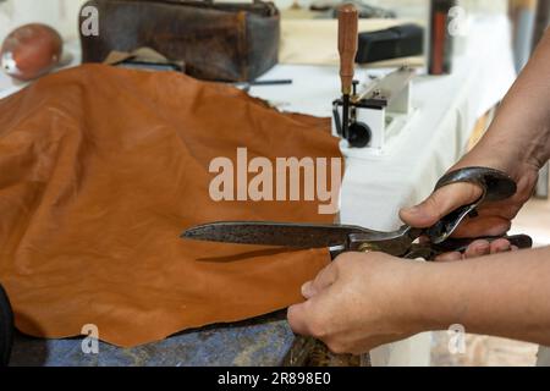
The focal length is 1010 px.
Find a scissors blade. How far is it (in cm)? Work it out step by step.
Position in the image: (273, 233)
Edge pixels: (185, 233), (370, 231)
Apparent span = √((370 - 185)² + (233 - 231)²) = 185 px
Actual span ≈ 15.4 cm
Distance = focal length × actual span / apparent span = 1010 × 15.4 / 185 = 84.1 cm
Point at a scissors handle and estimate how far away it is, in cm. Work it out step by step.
Position in the image: (490, 193)
Edge pixels: (427, 235), (500, 171)
Apparent span = √((500 - 427)² + (235 - 171)²) = 97 px
Actual span ≈ 8.5 cm
Distance = focal length × actual span / apparent span = 1010 × 8.5 / 97 = 88.5 cm
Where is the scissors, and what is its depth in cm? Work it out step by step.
Position in the image: (368, 236)
Edge pixels: (182, 236), (527, 236)
Apparent span = 527 - 182 = 345 px
Actual span ≈ 28.8 cm
Distance = focal length × actual span / apparent span = 1010 × 28.8 / 345 = 84.3 cm
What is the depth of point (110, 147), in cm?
103.4
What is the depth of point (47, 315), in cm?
79.9
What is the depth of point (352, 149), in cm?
112.4
